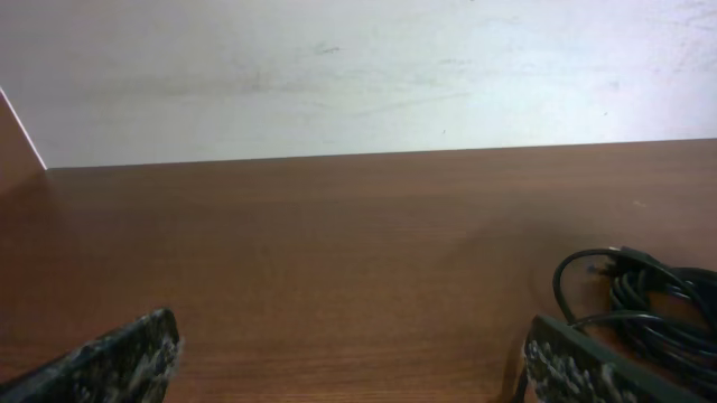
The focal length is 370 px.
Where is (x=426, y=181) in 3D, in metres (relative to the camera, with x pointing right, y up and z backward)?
(0.095, 0.030, -0.524)

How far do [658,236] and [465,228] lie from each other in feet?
0.68

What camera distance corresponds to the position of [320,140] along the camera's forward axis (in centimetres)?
60.8

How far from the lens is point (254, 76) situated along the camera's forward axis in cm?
55.3

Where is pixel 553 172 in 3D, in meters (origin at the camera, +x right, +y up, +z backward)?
(0.284, 0.043, -0.530)

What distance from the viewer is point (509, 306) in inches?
12.54

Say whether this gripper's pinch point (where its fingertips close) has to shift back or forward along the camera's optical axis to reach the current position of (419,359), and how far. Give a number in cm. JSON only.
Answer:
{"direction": "forward", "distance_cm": 18.2}

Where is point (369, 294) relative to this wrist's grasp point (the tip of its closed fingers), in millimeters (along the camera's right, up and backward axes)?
(10, -52, -243)

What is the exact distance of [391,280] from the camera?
0.35m

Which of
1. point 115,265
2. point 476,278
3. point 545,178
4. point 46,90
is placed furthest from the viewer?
point 46,90

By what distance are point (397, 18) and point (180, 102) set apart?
356 mm

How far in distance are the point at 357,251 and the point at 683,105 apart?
1.967 ft

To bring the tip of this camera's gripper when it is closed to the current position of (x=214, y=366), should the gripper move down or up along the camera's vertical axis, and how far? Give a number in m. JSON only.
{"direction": "down", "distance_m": 0.093}

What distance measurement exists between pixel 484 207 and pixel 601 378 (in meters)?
0.41

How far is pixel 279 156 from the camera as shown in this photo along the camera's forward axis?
62.0 cm

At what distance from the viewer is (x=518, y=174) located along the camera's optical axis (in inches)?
21.07

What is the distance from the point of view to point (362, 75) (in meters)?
0.56

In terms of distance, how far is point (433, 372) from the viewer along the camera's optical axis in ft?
0.88

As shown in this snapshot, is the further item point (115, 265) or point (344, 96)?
point (344, 96)

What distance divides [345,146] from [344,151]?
0.01m

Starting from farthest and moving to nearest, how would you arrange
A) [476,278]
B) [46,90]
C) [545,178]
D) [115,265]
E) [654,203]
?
[46,90] > [545,178] > [654,203] > [115,265] > [476,278]

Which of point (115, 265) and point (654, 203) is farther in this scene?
point (654, 203)

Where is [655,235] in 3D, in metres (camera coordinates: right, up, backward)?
(0.325, -0.036, -0.395)

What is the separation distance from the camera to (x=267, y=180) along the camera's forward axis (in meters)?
0.55

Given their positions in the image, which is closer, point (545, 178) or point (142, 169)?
point (545, 178)

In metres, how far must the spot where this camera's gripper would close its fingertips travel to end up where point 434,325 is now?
0.23
